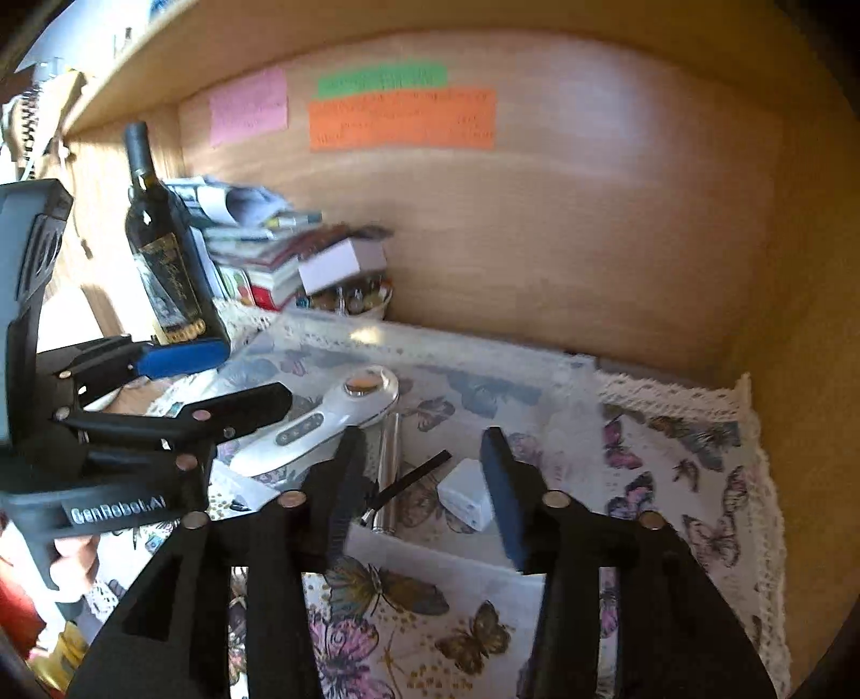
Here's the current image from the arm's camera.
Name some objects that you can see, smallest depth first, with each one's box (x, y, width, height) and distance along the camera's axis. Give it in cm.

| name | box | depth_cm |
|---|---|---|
| small white box | [437, 459, 56, 72] | 18.6 |
| silver metal tube | [372, 410, 30, 126] | 20.1 |
| green sticky note | [318, 62, 130, 37] | 23.9 |
| white handheld device | [230, 366, 169, 110] | 24.4 |
| dark wine bottle | [125, 122, 104, 223] | 25.1 |
| orange sticky note | [309, 88, 188, 63] | 25.3 |
| book | [203, 224, 116, 19] | 28.6 |
| pink sticky note | [209, 67, 79, 80] | 28.8 |
| book | [189, 227, 38, 72] | 30.6 |
| small white box | [299, 238, 88, 57] | 31.0 |
| book | [216, 265, 40, 41] | 31.6 |
| book | [247, 265, 55, 45] | 32.4 |

